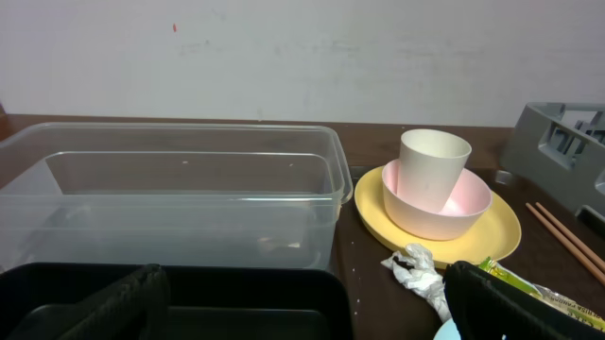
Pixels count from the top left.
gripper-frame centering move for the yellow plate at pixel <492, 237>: 20 centimeters to the right, 14 centimeters down.
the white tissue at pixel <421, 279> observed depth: 27 centimeters.
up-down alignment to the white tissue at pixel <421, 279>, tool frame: 13 centimeters down.
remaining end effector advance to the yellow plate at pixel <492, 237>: 19 centimeters.
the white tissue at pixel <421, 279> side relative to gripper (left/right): Right.
